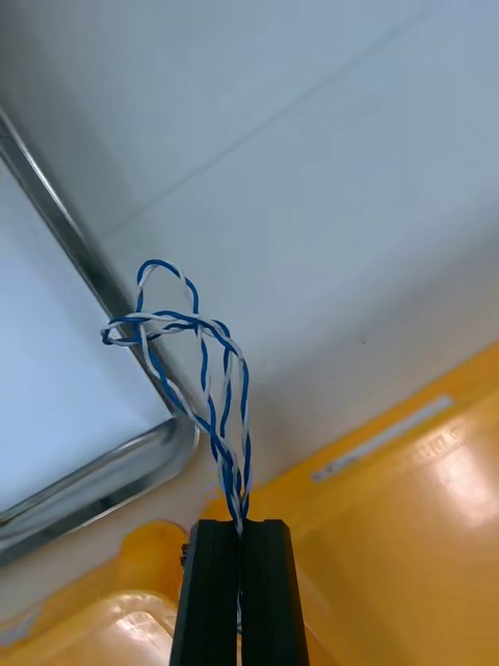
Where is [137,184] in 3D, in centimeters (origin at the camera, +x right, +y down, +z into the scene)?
(-5.9, -8.5, 23.5)

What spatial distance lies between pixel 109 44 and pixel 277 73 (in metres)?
0.092

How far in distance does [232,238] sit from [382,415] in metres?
0.148

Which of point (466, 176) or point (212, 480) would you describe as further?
point (212, 480)

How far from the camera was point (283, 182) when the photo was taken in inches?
9.28

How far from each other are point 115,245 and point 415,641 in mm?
360

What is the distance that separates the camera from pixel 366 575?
29.6 cm

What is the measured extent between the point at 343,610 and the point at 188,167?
32.7 cm

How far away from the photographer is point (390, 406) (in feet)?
0.874

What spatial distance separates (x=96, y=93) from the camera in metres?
0.224

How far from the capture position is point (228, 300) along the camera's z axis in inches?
9.87

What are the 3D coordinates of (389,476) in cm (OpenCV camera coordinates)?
(7.3, 7.1, 20.1)

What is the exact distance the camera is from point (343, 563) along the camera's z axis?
293 millimetres

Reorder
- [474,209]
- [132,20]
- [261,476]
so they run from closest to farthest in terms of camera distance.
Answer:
[132,20]
[474,209]
[261,476]

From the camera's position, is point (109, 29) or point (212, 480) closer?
point (109, 29)

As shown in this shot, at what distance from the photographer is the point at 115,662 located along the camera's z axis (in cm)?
23.3

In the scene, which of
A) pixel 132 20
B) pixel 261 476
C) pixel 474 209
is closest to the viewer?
pixel 132 20

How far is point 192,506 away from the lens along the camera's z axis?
283 mm

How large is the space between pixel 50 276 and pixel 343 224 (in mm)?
177

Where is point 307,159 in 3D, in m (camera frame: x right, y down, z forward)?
(0.038, -0.099, 0.233)

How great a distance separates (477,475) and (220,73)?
0.300 meters

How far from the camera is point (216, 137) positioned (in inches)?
9.06

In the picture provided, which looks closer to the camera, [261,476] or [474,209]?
[474,209]
